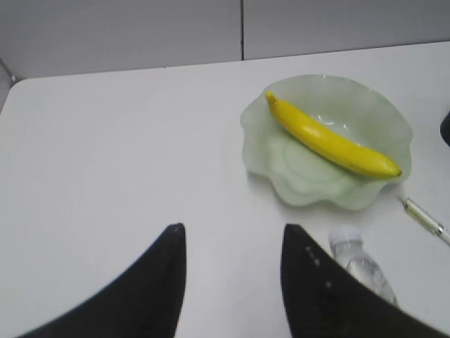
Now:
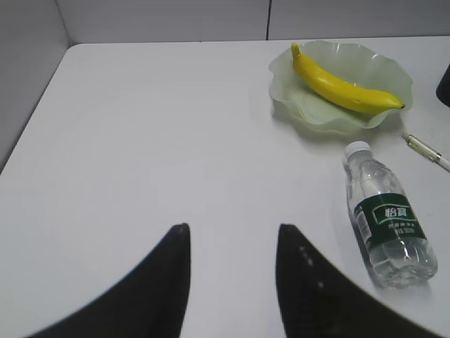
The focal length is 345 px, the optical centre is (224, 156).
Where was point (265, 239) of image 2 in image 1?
out of view
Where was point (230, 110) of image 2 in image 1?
[199, 172]
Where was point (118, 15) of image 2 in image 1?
[62, 47]
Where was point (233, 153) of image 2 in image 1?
[202, 238]
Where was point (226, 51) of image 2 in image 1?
[194, 78]
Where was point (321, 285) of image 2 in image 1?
on the gripper
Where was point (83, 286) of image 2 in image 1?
out of view
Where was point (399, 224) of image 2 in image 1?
out of view
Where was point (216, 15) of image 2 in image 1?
[180, 37]
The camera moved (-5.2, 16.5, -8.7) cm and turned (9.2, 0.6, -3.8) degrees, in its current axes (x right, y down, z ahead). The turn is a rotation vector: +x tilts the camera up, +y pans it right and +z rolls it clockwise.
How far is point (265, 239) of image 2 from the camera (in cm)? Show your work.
Match in image 1: out of view, so can't triangulate
Estimated depth ≈ 38.9 cm
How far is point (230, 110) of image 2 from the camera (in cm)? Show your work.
Match in image 1: (199, 172)
Lens distortion: small
Without the rotation = (199, 172) rotated by (-9.2, -0.6, 3.8) degrees = (192, 227)
Disparity in y = 227 - 110 = 117 px
Pixels from centre = 227 - 156 = 71 px
Depth = (focal length * move down - pixels from centre * move ahead) / disparity = (345 * 16.5 - 71 * (-8.7)) / 117 = (5692.5 - (-617.7)) / 117 = 6310.2 / 117 = 53.9 cm
